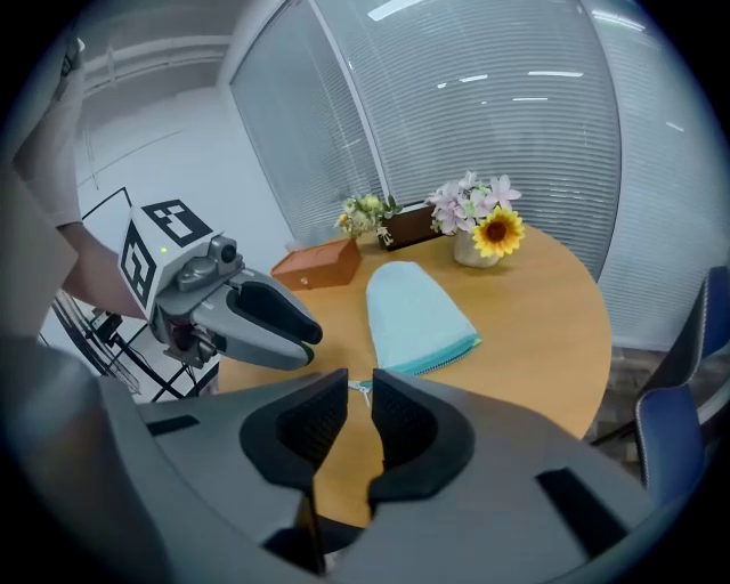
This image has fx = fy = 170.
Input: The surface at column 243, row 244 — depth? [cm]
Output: 139.0cm, roughly.
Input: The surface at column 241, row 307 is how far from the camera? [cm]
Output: Somewhere near 15.9cm.
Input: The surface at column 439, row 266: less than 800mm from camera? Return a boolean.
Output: true
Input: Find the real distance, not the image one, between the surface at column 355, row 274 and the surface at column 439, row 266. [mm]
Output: Somewhere around 223mm.
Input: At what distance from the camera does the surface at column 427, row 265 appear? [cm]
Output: 41.0cm, roughly.
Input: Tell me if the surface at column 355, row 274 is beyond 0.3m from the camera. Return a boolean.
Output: true
